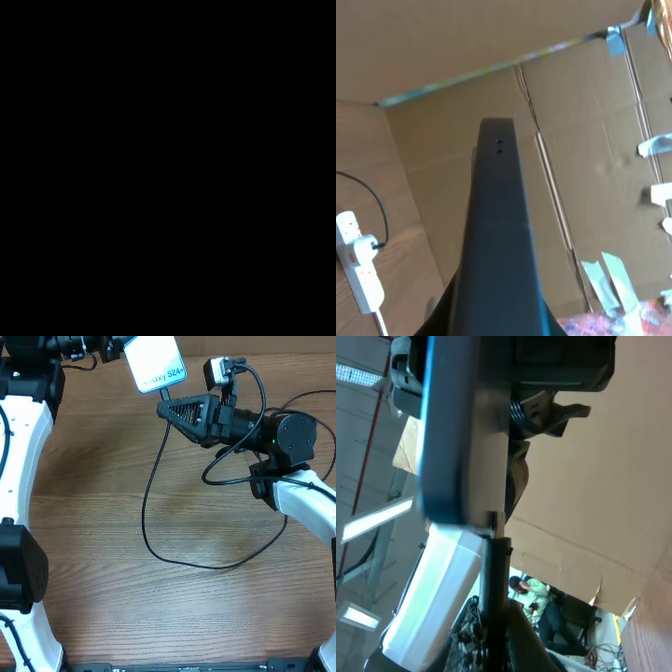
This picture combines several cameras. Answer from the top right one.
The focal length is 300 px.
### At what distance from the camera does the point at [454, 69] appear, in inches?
31.0 in

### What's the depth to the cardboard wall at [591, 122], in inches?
35.5 in

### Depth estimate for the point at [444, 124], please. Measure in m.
0.934 m

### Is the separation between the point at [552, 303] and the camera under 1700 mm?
yes

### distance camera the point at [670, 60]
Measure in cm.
86.4 cm

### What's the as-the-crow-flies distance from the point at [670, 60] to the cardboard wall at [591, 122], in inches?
11.0 in

